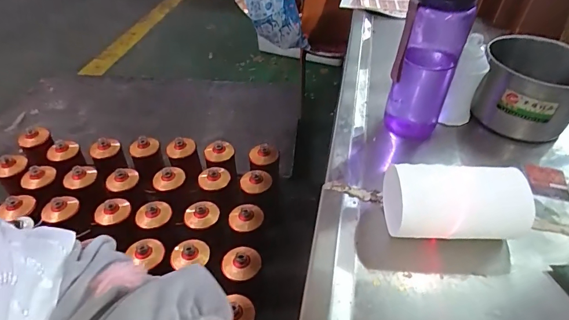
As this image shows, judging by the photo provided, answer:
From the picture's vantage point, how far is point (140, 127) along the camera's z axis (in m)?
1.510

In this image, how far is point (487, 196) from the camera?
0.357 meters

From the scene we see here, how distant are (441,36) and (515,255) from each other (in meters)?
0.246

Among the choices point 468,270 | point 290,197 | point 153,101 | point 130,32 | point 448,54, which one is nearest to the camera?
point 468,270

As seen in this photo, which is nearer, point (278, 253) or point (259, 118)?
point (278, 253)

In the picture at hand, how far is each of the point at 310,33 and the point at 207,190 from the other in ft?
2.417

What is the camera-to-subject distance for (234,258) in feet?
2.762

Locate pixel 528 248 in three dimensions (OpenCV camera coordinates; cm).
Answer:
(24.7, 8.9, 38.5)

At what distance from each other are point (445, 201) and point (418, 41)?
191mm

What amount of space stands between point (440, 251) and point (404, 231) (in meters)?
0.044

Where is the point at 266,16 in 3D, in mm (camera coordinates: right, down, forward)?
(-54, -424, 1128)

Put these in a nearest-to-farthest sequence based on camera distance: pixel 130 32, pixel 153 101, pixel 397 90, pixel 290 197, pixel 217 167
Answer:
pixel 397 90
pixel 217 167
pixel 290 197
pixel 153 101
pixel 130 32

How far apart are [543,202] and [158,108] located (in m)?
1.399

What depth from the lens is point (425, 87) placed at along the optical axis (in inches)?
18.49

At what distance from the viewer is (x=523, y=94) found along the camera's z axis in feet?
1.587

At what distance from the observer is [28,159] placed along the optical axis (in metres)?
1.119

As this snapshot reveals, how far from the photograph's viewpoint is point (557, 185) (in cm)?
46.1

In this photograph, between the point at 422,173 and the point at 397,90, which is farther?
the point at 397,90

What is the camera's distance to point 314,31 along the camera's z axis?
4.621ft

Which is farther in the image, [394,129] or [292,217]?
[292,217]

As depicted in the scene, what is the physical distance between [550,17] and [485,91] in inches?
14.15

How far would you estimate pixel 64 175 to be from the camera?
107.1 centimetres

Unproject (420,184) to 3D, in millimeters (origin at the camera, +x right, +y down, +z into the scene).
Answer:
(133, 24, 373)
